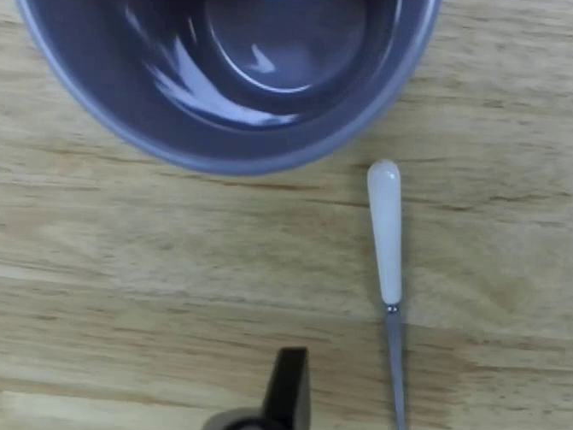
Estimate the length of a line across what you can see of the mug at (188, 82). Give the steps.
True size ≈ 6.9 cm
Opposite edges: (61, 82), (406, 82)
Apparent size = 406 - 61 = 345 px
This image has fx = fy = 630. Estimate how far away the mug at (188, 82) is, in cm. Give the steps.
Depth = focal length · true size / apparent size = 630 · 6.9 / 345 = 12.6 cm
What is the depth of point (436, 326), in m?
0.28
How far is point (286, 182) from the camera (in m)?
0.26
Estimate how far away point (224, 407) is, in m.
0.29
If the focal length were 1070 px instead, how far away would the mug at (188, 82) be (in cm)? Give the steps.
Depth = focal length · true size / apparent size = 1070 · 6.9 / 345 = 21.4 cm
